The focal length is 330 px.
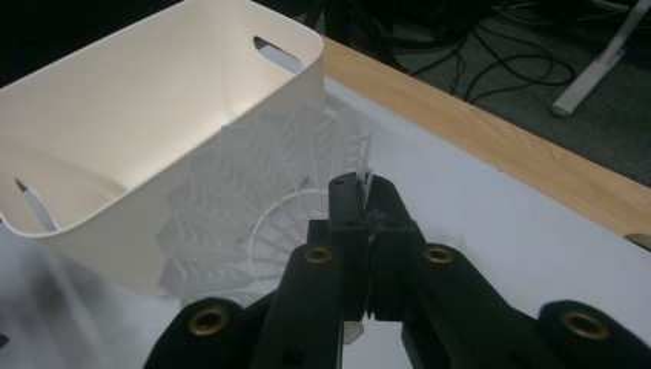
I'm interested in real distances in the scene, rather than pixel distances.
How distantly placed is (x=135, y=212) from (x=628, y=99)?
1717 mm

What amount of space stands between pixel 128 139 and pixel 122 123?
0.020 metres

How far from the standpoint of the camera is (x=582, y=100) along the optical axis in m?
1.287

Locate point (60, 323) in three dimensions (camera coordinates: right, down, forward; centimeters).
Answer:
(-24.5, 12.9, 30.7)

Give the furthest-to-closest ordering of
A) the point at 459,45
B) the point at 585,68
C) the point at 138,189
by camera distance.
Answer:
the point at 459,45, the point at 585,68, the point at 138,189

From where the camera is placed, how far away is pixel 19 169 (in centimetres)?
28.1

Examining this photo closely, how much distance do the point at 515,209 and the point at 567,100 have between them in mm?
1209

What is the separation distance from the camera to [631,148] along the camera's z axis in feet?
3.769

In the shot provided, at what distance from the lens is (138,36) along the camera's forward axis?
12.93 inches

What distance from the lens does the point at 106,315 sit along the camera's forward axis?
12.10 inches

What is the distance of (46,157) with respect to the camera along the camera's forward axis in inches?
12.47

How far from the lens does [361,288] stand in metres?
0.080

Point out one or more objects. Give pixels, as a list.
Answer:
- skirt [261, 208]

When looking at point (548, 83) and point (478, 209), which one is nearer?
point (478, 209)

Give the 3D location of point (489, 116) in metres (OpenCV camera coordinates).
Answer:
(0.221, -0.091, 0.448)

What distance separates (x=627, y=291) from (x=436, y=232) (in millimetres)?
163

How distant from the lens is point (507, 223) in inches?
13.10

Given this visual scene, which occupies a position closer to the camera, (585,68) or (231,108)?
(231,108)
